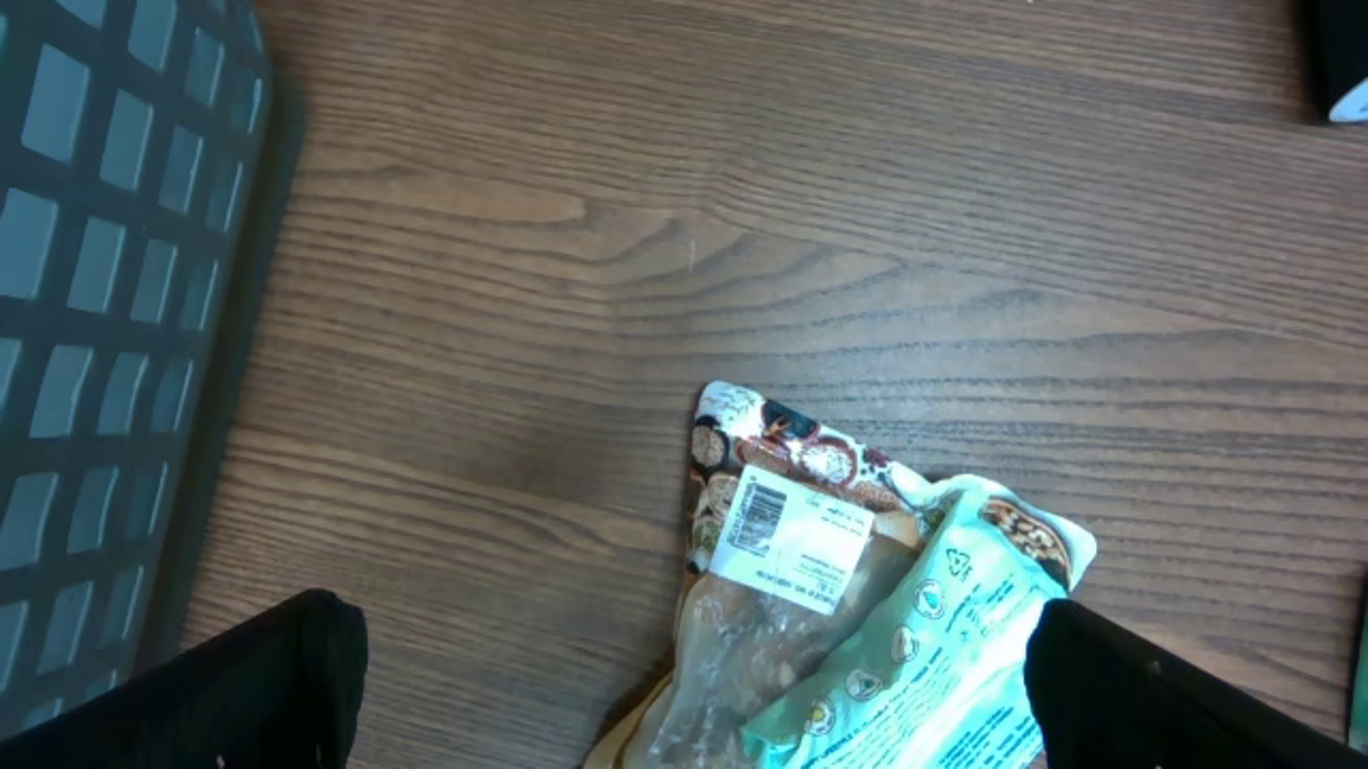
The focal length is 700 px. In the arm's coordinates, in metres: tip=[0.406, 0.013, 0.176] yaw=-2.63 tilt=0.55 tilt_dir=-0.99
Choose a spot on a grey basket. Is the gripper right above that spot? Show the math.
Grey basket: pixel (135, 75)
Going straight down, the gripper lands at: (702, 521)
Offset right in the picture ≈ -0.156 m
Offset up in the picture ≈ 0.126 m
Picture right, in the arm's axes = (cos(yaw), sin(yaw)) = (cos(-2.63), sin(-2.63)) = (-0.872, -0.490)
Picture up, in the arm's axes = (-sin(yaw), cos(yaw)) = (0.490, -0.872)
Move = offset right · picture right + offset up · picture up = -0.156 · (-0.872, -0.490) + 0.126 · (0.490, -0.872) = (0.198, -0.033) m
Goal = tip + move = (0.406, 0.013) + (0.198, -0.033) = (0.604, -0.020) m
Length of the move = √(0.198² + (-0.033)²) = 0.201 m
Lined up (within 0.02 m)? 0.201 ≥ 0.02, so no
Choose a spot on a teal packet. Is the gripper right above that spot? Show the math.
Teal packet: pixel (909, 701)
Going straight down, the gripper lands at: (702, 521)
Offset right in the picture ≈ 0.067 m
Offset up in the picture ≈ -0.055 m
Picture right, in the arm's axes = (cos(yaw), sin(yaw)) = (cos(-2.63), sin(-2.63)) = (-0.872, -0.490)
Picture up, in the arm's axes = (-sin(yaw), cos(yaw)) = (0.490, -0.872)
Move = offset right · picture right + offset up · picture up = 0.067 · (-0.872, -0.490) + (-0.055) · (0.490, -0.872) = (-0.085, 0.015) m
Goal = tip + move = (0.406, 0.013) + (-0.085, 0.015) = (0.321, 0.028) m
Length of the move = √((-0.085)² + 0.015²) = 0.086 m
Lined up (within 0.02 m)? 0.086 ≥ 0.02, so no
